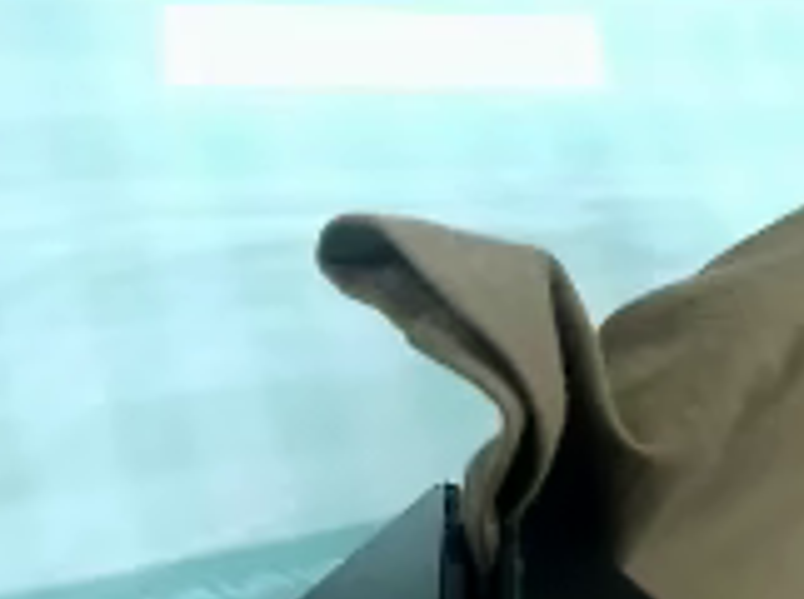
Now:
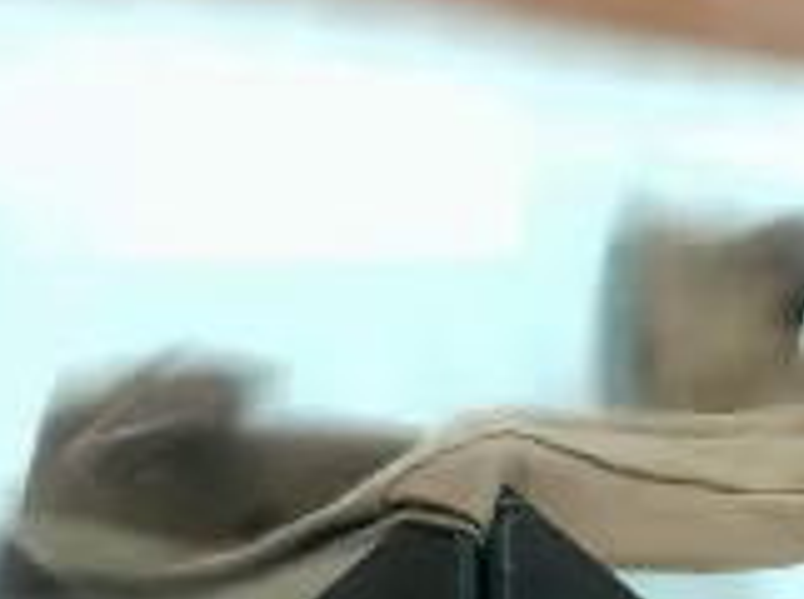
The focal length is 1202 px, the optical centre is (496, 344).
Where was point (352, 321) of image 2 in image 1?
[299, 127]
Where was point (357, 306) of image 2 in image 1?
[305, 113]
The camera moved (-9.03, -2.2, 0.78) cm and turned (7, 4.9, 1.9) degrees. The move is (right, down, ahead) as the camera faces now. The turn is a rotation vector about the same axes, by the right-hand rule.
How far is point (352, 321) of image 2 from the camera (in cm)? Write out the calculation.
Match in image 1: (299, 127)
Lens distortion: small
Corrected for the turn = (299, 127) rotated by (-7, -4.9, -1.9) degrees = (190, 282)
Shift in x = 190 - 352 = -162 px
Pixels from centre = 190 - 496 = -306 px
Depth = (focal length · move right - pixels from centre · move ahead) / shift = (1202 · (-9.03) - (-306) · 0.78) / (-162) = (-10854.06 - (-238.68)) / (-162) = -10615.38 / (-162) = 65.5 cm
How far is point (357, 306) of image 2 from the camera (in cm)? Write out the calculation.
Match in image 1: (305, 113)
Lens distortion: small
Corrected for the turn = (305, 113) rotated by (-7, -4.9, -1.9) degrees = (196, 268)
Shift in x = 196 - 357 = -161 px
Pixels from centre = 196 - 496 = -300 px
Depth = (focal length · move right - pixels from centre · move ahead) / shift = (1202 · (-9.03) - (-300) · 0.78) / (-161) = (-10854.06 - (-234)) / (-161) = -10620.06 / (-161) = 66.0 cm
